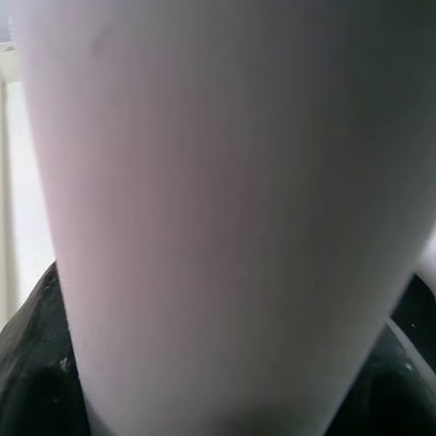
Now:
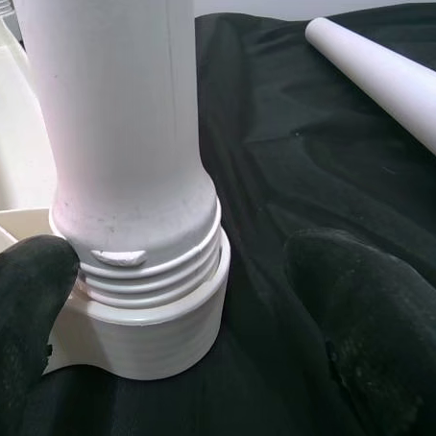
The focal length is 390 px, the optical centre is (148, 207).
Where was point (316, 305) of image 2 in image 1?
on the gripper
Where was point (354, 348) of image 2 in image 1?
on the gripper
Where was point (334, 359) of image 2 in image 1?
on the gripper
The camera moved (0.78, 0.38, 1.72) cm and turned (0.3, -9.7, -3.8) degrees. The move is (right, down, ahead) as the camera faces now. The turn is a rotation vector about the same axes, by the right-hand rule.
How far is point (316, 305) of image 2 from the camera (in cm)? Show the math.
Match in image 1: it moves with the camera, so can't triangulate
Depth ≈ 8.5 cm
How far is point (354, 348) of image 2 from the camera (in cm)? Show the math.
Match in image 1: it moves with the camera, so can't triangulate
Depth ≈ 7.0 cm
